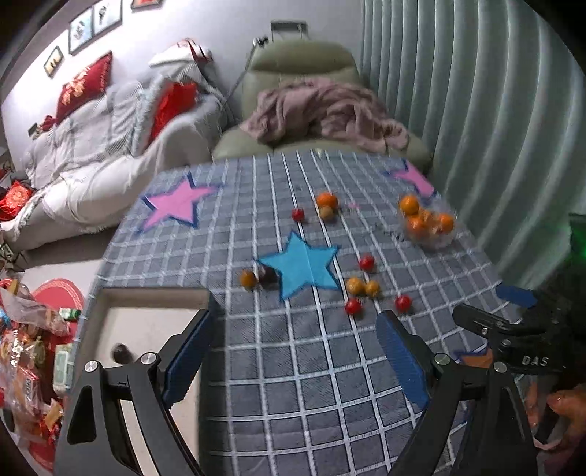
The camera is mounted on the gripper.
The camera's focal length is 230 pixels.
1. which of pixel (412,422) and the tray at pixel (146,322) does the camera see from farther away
tray at pixel (146,322)
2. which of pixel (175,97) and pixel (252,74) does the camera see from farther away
pixel (252,74)
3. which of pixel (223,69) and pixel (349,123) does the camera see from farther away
pixel (223,69)
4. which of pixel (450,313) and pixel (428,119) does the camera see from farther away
pixel (428,119)
